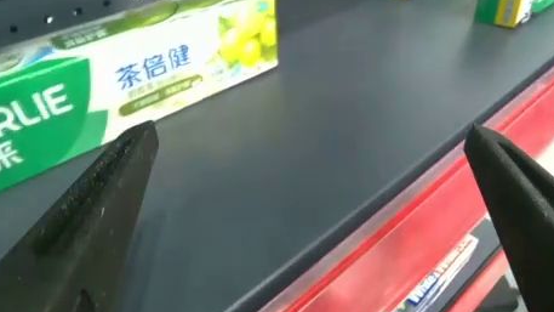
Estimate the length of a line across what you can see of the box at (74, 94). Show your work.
Real span ≈ 6.0 cm
Edges: (49, 37), (97, 145)
Span in pixels = √((97 − 49)² + (145 − 37)²) = 118 px
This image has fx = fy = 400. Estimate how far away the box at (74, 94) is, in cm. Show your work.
Distance = focal length × real span / span in pixels = 400 × 6.0 / 118 = 20.3 cm
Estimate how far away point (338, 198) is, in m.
0.190
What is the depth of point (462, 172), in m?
0.208
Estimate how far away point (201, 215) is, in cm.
18.6
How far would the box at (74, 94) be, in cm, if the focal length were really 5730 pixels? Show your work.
Distance = focal length × real span / span in pixels = 5730 × 6.0 / 118 = 291.4 cm
